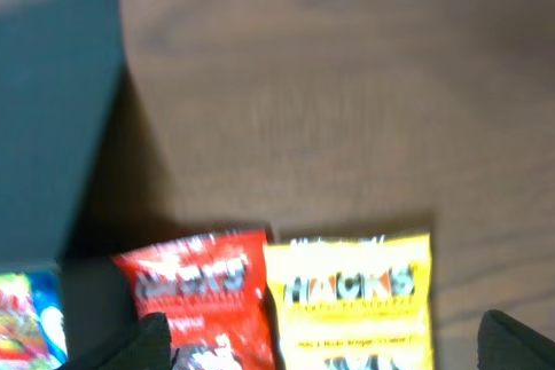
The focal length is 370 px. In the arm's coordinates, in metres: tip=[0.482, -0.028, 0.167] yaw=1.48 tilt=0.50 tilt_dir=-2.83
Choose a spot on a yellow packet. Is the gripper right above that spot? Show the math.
Yellow packet: pixel (349, 286)
Going straight down, the gripper lands at: (370, 263)
Error right in the image ≈ -0.014 m
Error up in the image ≈ -0.016 m
Image right, in the arm's axes = (cos(yaw), sin(yaw)) = (cos(1.48), sin(1.48)) = (0.091, 0.996)
Image up, in the arm's axes = (-sin(yaw), cos(yaw)) = (-0.996, 0.091)
Move = error right × image right + error up × image up = -0.014 × (0.091, 0.996) + (-0.016) × (-0.996, 0.091) = (0.015, -0.015) m
Goal = tip + move = (0.482, -0.028) + (0.015, -0.015) = (0.497, -0.043) m
Length of the move = √(0.015² + (-0.015)²) = 0.021 m
Lined up (within 0.02 m)? 0.021 ≥ 0.02, so no
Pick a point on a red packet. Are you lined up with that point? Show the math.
Red packet: pixel (196, 275)
Going straight down, the gripper lands at: (370, 263)
Error right in the image ≈ -0.128 m
Error up in the image ≈ -0.013 m
Image right, in the arm's axes = (cos(yaw), sin(yaw)) = (cos(1.48), sin(1.48)) = (0.091, 0.996)
Image up, in the arm's axes = (-sin(yaw), cos(yaw)) = (-0.996, 0.091)
Move = error right × image right + error up × image up = -0.128 × (0.091, 0.996) + (-0.013) × (-0.996, 0.091) = (0.001, -0.129) m
Goal = tip + move = (0.482, -0.028) + (0.001, -0.129) = (0.483, -0.157) m
Length of the move = √(0.001² + (-0.129)²) = 0.129 m
Lined up (within 0.02 m)? 0.129 ≥ 0.02, so no
